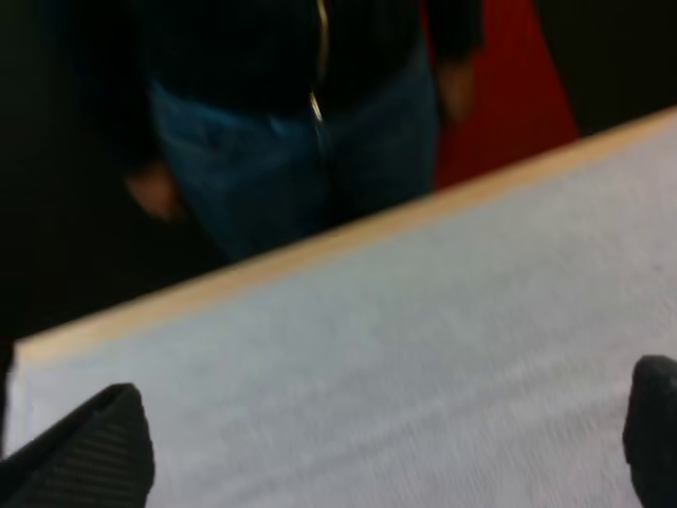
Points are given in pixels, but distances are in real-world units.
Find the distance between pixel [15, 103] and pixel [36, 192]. It's about 14.6 cm.
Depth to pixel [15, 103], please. I'd estimate 96.6 cm.
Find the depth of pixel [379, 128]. That's 77.8 cm.
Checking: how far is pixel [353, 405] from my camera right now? I'd estimate 41.9 cm.
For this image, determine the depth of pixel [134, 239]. 114.7 cm.
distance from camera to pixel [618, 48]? Approximately 113.8 cm.
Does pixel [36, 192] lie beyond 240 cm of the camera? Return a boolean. False
